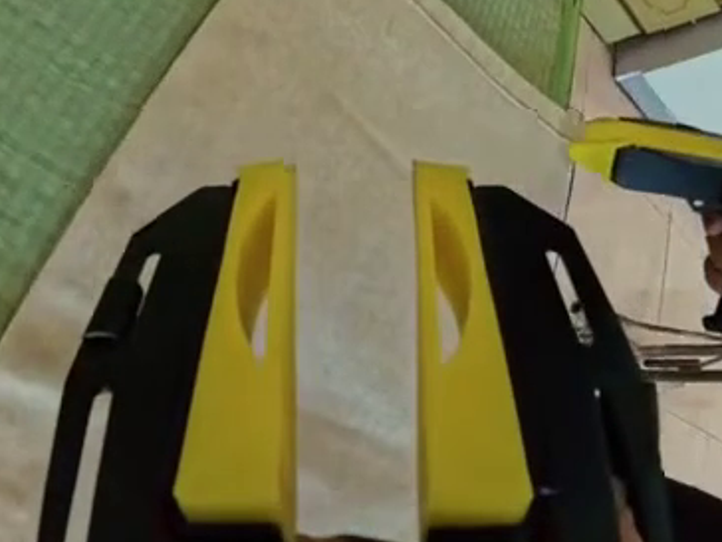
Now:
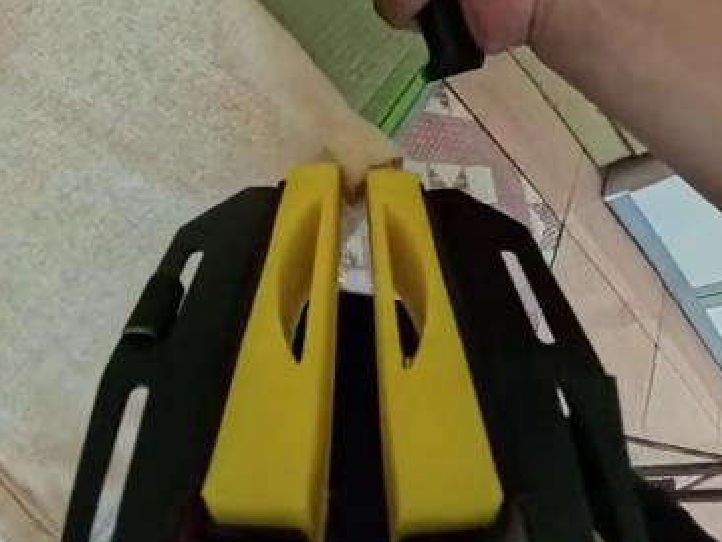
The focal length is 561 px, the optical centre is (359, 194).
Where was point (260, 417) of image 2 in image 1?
moved
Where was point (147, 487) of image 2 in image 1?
on the gripper
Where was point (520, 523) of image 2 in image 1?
on the gripper
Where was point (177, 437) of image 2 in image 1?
on the gripper
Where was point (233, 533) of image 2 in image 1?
on the gripper
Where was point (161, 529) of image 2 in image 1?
on the gripper
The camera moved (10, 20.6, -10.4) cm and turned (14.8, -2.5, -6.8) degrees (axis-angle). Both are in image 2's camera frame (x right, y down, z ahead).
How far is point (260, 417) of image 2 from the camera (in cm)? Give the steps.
Match in image 1: it moved, so can't triangulate
Estimated depth ≈ 7.4 cm
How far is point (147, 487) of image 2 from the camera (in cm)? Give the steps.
Match in image 1: it moves with the camera, so can't triangulate
Estimated depth ≈ 6.4 cm
